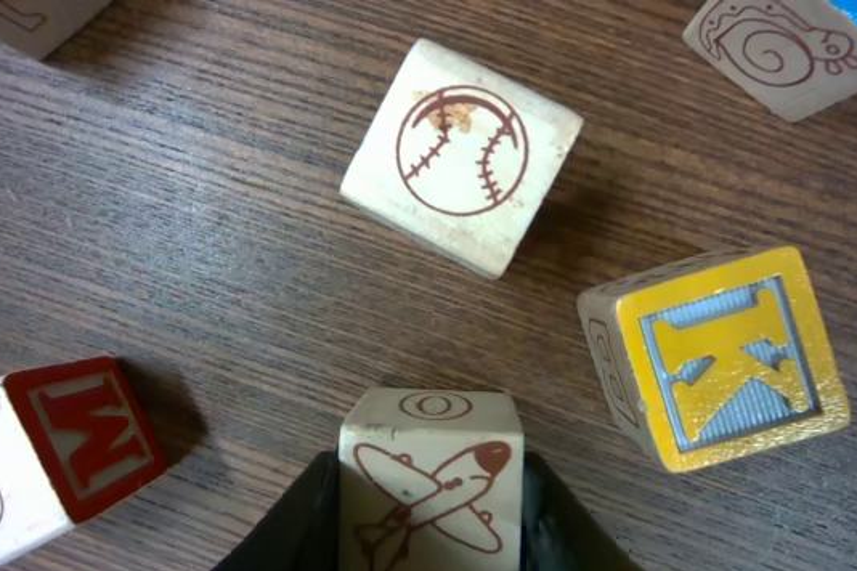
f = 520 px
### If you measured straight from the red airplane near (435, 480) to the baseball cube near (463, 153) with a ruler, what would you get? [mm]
52 mm.

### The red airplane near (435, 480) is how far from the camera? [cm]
8.3 cm.

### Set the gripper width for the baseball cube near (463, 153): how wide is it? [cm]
3.0 cm.

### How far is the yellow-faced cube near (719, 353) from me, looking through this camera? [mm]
80 mm.

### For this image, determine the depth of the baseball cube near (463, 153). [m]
0.082 m.

